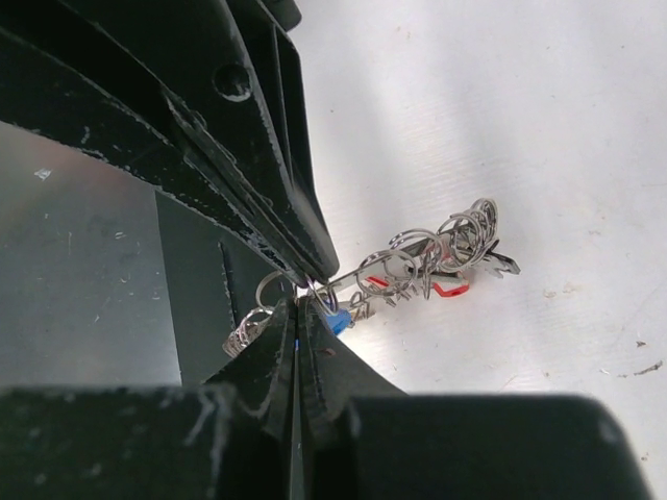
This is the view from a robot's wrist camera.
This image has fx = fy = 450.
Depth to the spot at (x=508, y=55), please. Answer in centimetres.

35.2 centimetres

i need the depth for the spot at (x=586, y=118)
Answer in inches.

13.0 inches

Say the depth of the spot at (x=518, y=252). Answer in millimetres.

334 millimetres

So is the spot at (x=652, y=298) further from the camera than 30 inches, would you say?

no

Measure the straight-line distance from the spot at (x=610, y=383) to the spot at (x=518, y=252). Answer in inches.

4.1 inches

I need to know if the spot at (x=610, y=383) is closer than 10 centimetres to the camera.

no

